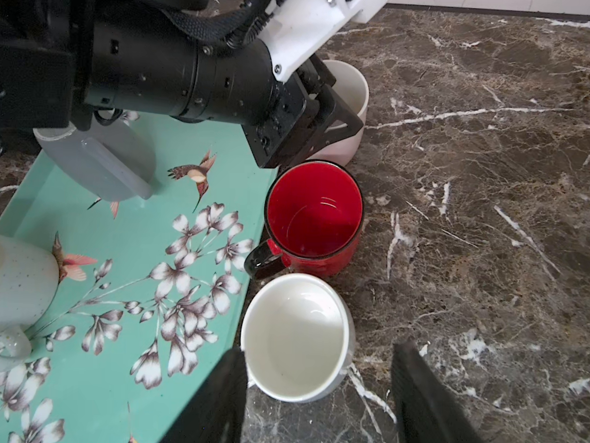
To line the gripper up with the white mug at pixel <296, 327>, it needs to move two centimetres to the left.
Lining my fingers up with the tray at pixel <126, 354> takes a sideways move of nineteen centimetres to the left.
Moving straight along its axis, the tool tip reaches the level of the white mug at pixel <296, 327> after eleven centimetres.
